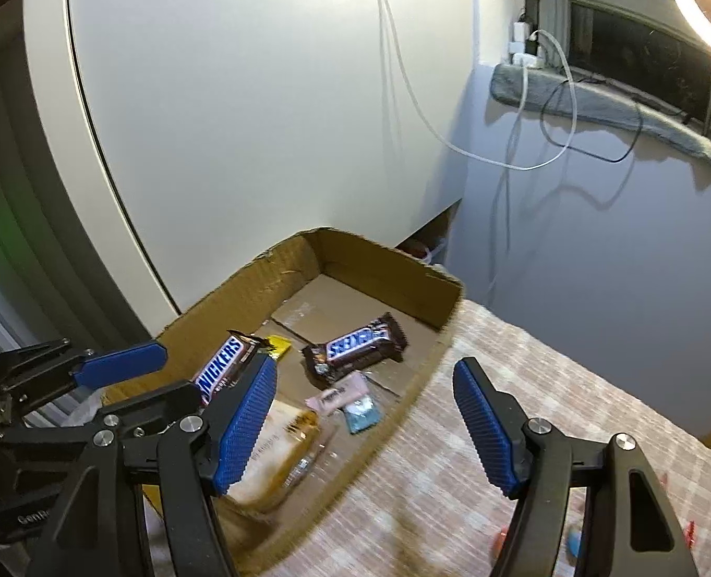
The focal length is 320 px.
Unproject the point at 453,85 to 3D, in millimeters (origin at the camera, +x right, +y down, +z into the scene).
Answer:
(175, -364, 475)

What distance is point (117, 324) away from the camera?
36.8cm

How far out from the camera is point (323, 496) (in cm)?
14.3

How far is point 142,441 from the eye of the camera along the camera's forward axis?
6.9 centimetres

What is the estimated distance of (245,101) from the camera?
258 millimetres

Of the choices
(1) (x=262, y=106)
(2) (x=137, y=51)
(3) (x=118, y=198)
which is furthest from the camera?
(1) (x=262, y=106)

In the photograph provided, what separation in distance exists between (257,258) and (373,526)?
0.778 ft

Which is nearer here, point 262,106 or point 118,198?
point 118,198

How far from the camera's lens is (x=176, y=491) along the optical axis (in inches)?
2.00

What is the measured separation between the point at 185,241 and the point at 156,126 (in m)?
0.118

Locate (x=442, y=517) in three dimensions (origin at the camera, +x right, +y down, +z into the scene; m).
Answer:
(0.057, 0.154, 0.169)

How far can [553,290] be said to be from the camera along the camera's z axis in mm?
642

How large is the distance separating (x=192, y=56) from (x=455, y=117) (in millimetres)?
484

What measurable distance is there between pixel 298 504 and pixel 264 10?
41.3cm

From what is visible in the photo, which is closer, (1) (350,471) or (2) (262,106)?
(1) (350,471)

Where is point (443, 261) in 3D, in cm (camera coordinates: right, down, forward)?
(23.8, -7.1, 84.4)

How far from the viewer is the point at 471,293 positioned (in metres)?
0.844

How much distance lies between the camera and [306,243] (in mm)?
314

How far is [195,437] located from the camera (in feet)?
0.225

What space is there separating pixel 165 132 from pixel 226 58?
0.087 meters

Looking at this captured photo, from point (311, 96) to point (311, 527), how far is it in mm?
397

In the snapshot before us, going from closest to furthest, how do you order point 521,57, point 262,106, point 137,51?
point 137,51 < point 262,106 < point 521,57

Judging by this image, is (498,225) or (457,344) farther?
(498,225)
